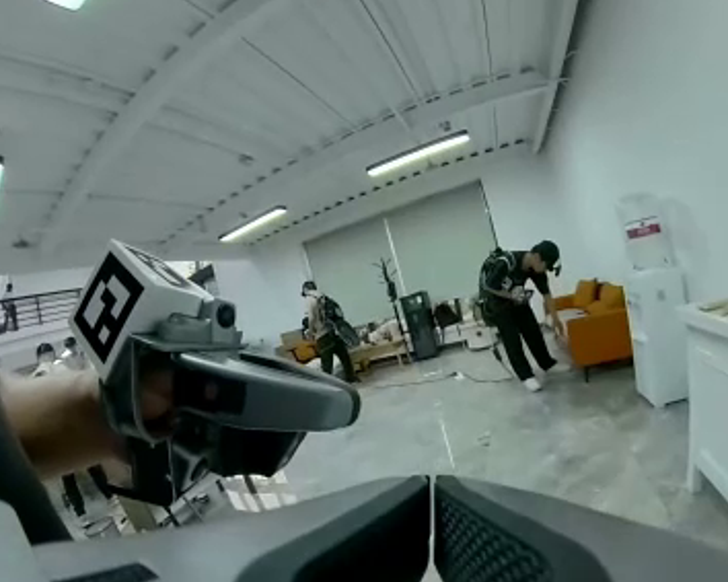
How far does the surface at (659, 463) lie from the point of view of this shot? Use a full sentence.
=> Measured from the camera, the surface at (659, 463) is 88 cm away.
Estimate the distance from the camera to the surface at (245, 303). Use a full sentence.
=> The estimated depth of the surface at (245, 303) from the camera is 526 cm.
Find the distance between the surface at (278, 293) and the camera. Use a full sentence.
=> Looking through the camera, the surface at (278, 293) is about 505 cm away.
